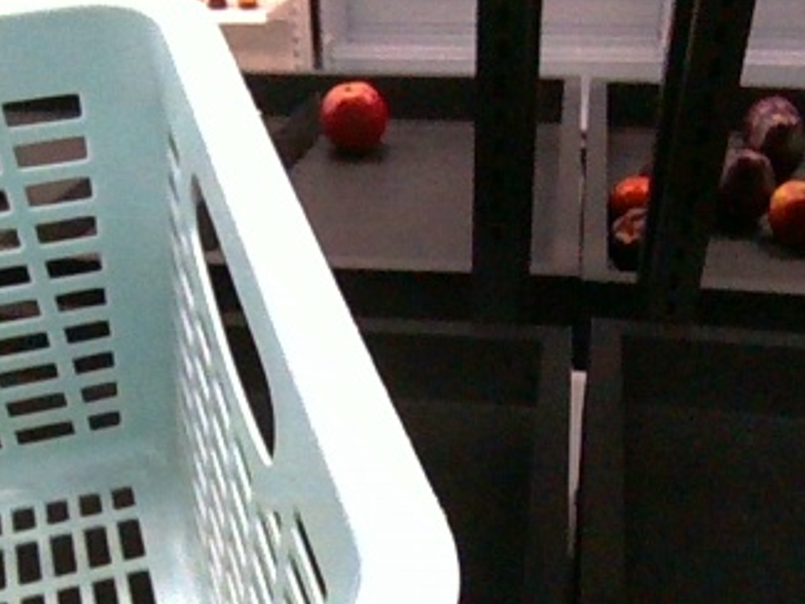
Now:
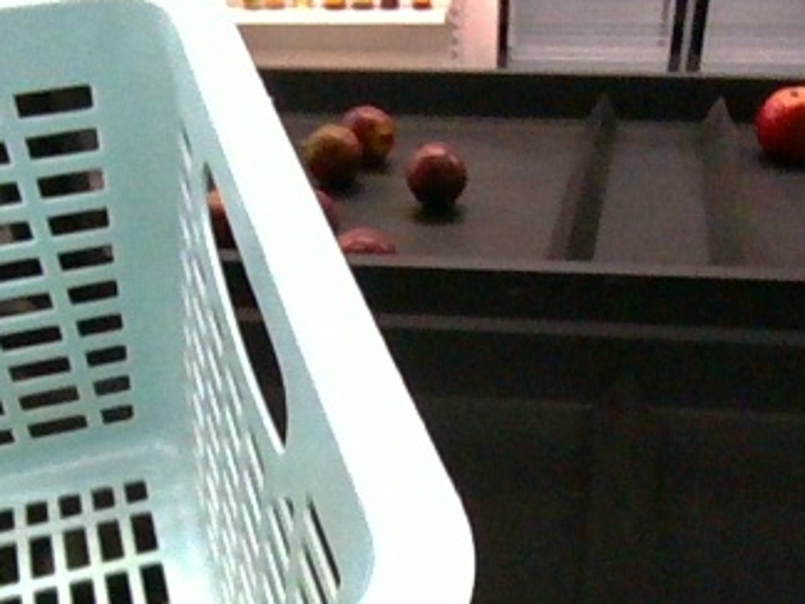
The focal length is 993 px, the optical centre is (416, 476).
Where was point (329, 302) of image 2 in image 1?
[314, 316]
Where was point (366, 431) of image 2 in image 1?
[353, 446]
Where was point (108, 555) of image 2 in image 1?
[95, 562]
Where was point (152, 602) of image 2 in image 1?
out of view
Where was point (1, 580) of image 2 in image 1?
out of view
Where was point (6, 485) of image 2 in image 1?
out of view
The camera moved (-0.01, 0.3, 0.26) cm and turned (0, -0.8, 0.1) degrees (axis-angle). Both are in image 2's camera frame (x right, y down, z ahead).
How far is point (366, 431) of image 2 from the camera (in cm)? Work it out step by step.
Same point in image 1: (353, 446)
Lens distortion: small
Without the rotation = (353, 446) rotated by (0, 0.8, -0.1) degrees = (367, 446)
Disparity in y = 446 − 431 = 15 px
Pixels from centre = 446 − 476 = -30 px
Depth = (focal length × move down − pixels from centre × move ahead) ÷ disparity = (993 × 0.3 − (-30) × 0.26) ÷ 15 = (297.9 − (-7.8)) ÷ 15 = 305.7 ÷ 15 = 20.4 cm
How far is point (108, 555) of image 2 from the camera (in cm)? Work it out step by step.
Same point in image 1: (95, 562)
Lens distortion: small
Without the rotation = (95, 562) rotated by (0, 0.8, -0.1) degrees = (110, 562)
Disparity in y = 562 − 555 = 7 px, too small to triangulate
Depth by eye ≈ 40.1 cm
